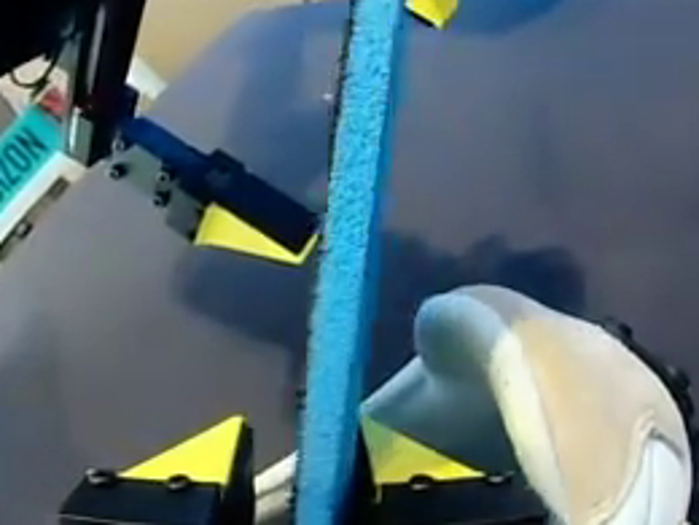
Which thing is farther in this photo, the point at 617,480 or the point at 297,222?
the point at 297,222

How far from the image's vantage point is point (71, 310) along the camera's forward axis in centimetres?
52.2

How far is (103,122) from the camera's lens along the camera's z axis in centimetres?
18.0

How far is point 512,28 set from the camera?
375 mm

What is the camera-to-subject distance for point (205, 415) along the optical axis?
31.0 centimetres

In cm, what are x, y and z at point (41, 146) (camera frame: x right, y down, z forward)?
(-89.1, -32.2, 145.3)

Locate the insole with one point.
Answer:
(350, 351)

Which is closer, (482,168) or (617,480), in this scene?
(617,480)

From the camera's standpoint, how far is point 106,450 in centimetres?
34.2

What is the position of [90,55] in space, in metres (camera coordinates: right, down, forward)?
(-0.084, -0.067, 0.163)

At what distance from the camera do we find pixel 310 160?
1.394 ft

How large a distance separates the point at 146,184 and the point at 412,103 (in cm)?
24.9

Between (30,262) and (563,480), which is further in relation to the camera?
(30,262)

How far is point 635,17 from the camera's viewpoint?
0.301 metres

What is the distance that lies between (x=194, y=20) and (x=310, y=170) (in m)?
1.794

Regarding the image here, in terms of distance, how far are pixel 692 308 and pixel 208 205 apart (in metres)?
0.178

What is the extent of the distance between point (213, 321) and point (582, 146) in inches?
9.78

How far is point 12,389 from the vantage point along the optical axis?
49.6 cm
